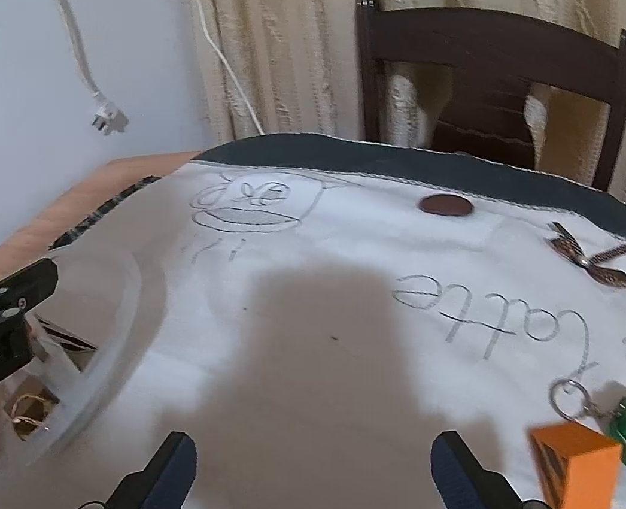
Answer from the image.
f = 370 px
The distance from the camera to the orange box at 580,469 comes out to 97 mm.
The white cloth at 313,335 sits 204 mm from the camera.
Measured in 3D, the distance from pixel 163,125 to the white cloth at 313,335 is 725 mm.
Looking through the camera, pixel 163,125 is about 749 mm away.
